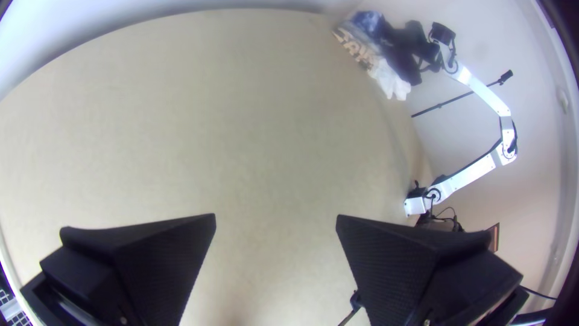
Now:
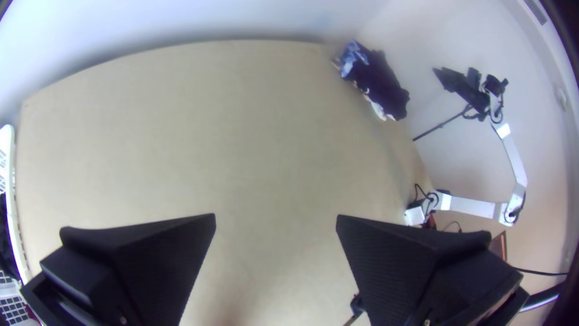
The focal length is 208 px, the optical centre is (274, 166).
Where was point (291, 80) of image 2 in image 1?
[289, 55]
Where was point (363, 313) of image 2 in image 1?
[362, 309]
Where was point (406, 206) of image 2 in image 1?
[407, 195]
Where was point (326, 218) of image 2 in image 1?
[326, 214]
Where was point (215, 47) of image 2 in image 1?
[202, 17]
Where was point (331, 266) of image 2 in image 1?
[331, 264]
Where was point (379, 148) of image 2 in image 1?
[382, 132]
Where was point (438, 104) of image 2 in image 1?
[440, 86]
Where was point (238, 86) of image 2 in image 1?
[229, 62]
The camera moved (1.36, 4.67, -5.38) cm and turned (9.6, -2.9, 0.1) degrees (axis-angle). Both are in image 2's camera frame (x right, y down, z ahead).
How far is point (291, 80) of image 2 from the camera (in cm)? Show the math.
Match in image 1: (289, 55)
Lens distortion: too large to triangulate
Depth by eye ≈ 52.1 cm
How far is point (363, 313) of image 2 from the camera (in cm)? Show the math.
Match in image 1: (362, 309)
Lens distortion: too large to triangulate
Depth by eye ≈ 37.0 cm
